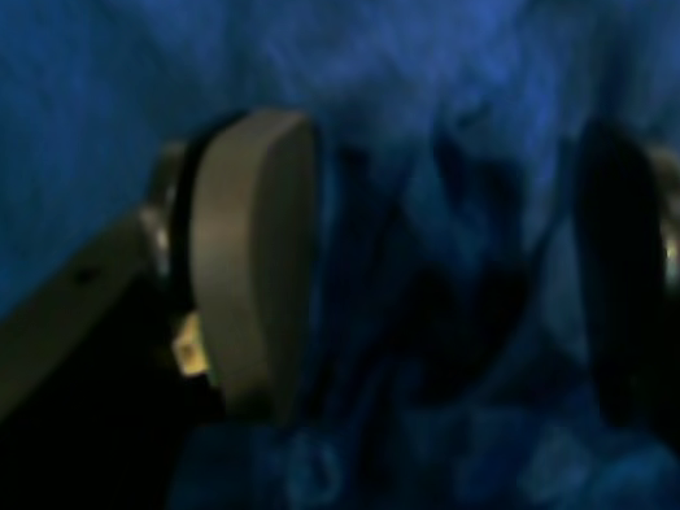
* **greater camera distance (the spot at (575, 460), the spot at (46, 135)):** The spot at (46, 135)
* **the spot at (650, 497) camera depth:** 4.5 inches
* **the spot at (296, 94) depth estimate:** 5.0 inches
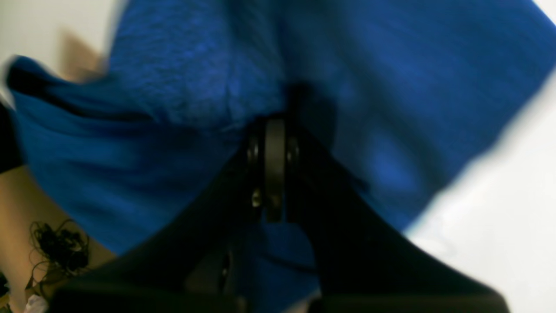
* **the spot at (462, 202) camera depth:** 5.0 inches
* **the spot at (30, 30) depth estimate:** 7.9 inches
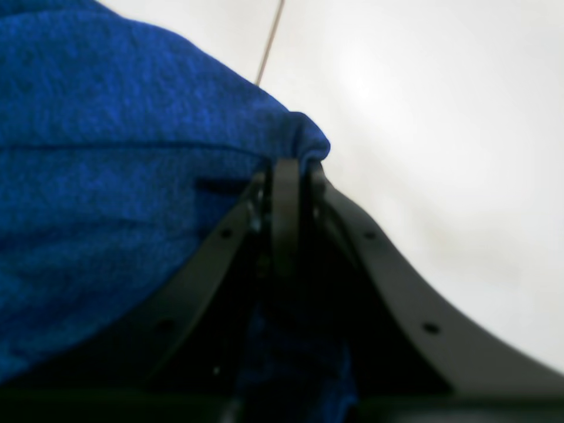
* **the spot at (552, 361) camera depth:** 5.4 inches
* **the spot at (543, 61) depth estimate:** 4.7 inches
